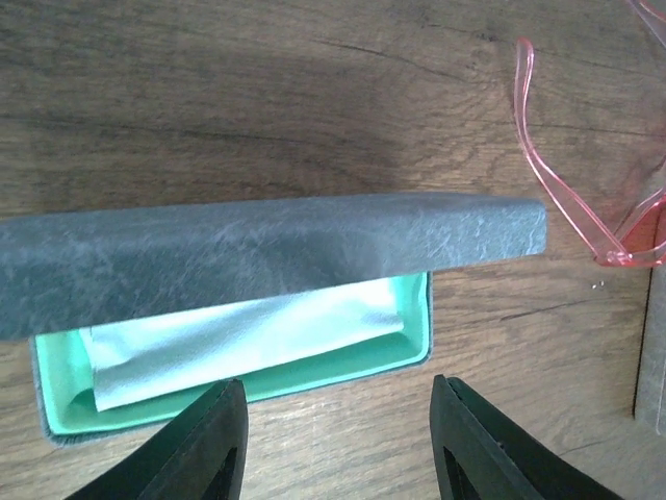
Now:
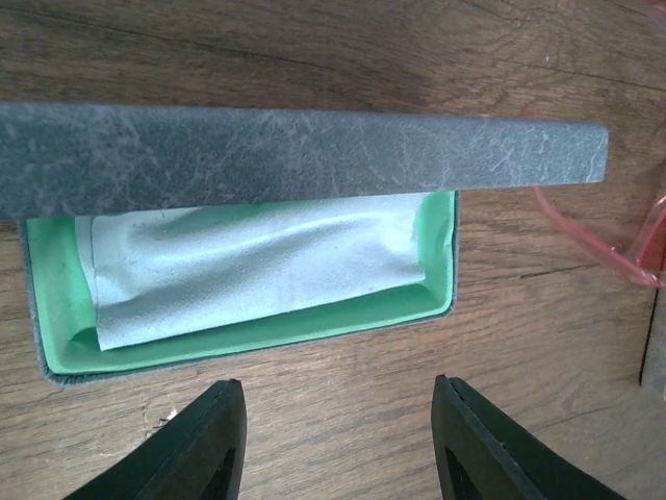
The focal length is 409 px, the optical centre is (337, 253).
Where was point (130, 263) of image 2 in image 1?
[125, 330]
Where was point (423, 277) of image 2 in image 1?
[401, 326]
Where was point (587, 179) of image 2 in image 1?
[527, 252]
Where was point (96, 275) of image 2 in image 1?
[94, 342]
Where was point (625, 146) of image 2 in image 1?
[600, 188]
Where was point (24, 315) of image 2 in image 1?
[29, 380]
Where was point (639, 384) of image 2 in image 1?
[633, 418]
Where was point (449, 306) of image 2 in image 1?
[426, 354]
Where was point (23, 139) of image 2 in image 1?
[18, 278]
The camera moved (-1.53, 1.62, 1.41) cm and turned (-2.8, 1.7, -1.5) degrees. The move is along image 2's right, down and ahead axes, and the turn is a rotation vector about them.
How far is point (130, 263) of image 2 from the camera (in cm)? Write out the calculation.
In image 1: (125, 330)
Lens distortion: small
Without the rotation = (125, 330) rotated by (2.8, -1.7, 1.5) degrees = (109, 305)
Shift in y = 305 - 263 = 42 px
Pixels from centre = 305 - 253 = 52 px
Depth = (focal length · move down - pixels from centre · move ahead) / shift = (409 · 1.62 - 52 · 1.41) / 42 = (662.58 - 73.32) / 42 = 589.26 / 42 = 14.0 cm
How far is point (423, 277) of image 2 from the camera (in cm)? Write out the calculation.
In image 1: (401, 326)
Lens distortion: small
Without the rotation = (401, 326) rotated by (2.8, -1.7, 1.5) degrees = (387, 307)
Shift in x = 387 - 423 = -36 px
Pixels from centre = 387 - 337 = 50 px
Depth = (focal length · move right - pixels from centre · move ahead) / shift = (409 · (-1.53) - 50 · 1.41) / (-36) = (-625.77 - 70.5) / (-36) = -696.27 / (-36) = 19.3 cm
